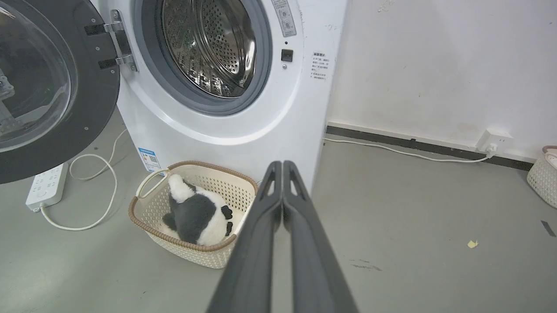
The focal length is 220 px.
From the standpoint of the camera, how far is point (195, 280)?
0.534 metres

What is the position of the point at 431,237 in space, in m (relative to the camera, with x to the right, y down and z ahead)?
(0.467, 0.247, 0.651)

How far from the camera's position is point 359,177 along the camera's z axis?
33.57 inches

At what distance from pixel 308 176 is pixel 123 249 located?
553mm

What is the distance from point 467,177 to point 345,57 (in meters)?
0.695

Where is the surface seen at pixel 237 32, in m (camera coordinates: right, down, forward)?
(-0.143, -0.437, 0.747)

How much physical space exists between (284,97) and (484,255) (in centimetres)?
73.2

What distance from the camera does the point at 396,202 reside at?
0.754 m

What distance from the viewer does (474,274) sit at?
56.2cm

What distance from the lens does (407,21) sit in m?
0.723

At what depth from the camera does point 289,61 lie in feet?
1.380

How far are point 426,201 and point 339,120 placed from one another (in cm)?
48.4

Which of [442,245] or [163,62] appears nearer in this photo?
[163,62]

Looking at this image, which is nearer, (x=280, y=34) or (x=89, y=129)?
(x=280, y=34)

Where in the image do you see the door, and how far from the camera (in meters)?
[46, 87], 0.417 meters

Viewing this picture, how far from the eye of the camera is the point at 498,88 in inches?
29.83

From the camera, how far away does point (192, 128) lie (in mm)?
606

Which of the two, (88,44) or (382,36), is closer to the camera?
(88,44)
